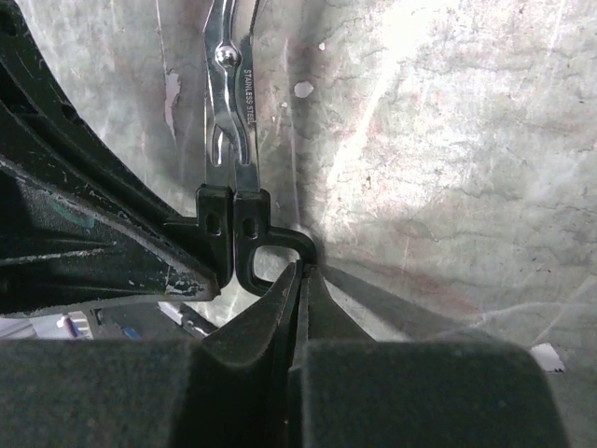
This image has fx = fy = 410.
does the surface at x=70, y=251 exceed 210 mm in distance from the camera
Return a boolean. False
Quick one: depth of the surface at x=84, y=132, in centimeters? Somewhere near 14.9 cm.
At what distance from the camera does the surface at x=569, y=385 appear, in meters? I'd say 0.102 m.
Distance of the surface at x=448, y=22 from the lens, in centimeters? 9.5 cm.
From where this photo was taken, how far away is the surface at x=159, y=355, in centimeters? The camera is 3.3 cm from the surface at x=159, y=355.
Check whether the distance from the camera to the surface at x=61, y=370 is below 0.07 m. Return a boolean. True
